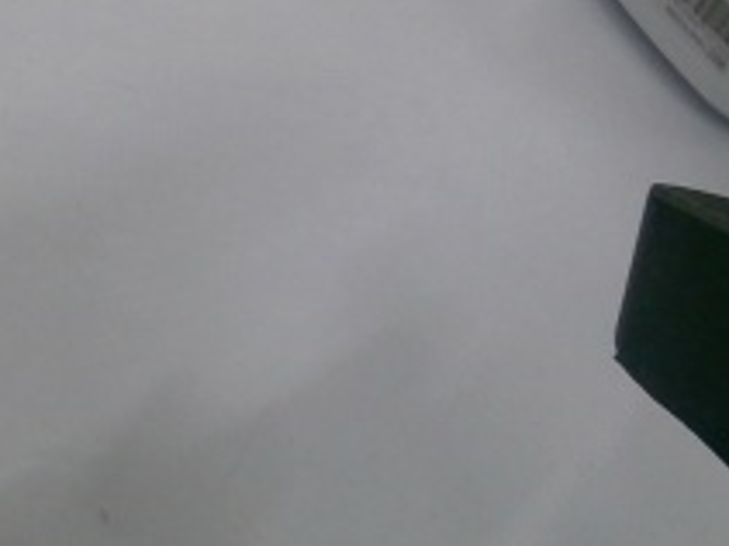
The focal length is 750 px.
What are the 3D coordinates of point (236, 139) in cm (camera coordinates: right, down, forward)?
(-3.2, -3.3, 18.1)

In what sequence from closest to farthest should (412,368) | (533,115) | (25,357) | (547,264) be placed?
(25,357), (412,368), (547,264), (533,115)

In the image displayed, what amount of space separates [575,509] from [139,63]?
14.2cm

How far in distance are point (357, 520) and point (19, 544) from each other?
0.192 ft

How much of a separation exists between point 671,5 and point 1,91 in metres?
0.19

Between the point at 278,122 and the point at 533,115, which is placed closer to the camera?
the point at 278,122

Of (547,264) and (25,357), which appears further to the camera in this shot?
(547,264)

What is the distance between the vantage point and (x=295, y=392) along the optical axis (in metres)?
0.15

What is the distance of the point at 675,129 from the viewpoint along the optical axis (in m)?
0.23

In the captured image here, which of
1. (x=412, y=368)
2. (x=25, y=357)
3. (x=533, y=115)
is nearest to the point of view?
(x=25, y=357)

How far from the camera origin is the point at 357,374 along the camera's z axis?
15.4 centimetres

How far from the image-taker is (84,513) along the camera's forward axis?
0.407 ft

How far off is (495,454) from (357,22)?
12.9 cm

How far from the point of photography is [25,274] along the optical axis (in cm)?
14.5

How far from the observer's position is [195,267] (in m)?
0.16

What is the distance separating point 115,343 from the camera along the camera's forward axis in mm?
143

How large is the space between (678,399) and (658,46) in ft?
0.59

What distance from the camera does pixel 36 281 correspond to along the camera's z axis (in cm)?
14.5

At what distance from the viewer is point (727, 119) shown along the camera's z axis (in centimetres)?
23.5

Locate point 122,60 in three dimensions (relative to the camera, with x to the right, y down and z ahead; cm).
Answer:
(-6.3, -5.6, 18.7)

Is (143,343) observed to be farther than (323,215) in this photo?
No

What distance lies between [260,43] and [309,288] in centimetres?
8.0

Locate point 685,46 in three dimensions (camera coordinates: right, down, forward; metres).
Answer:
(0.089, -0.065, 0.229)
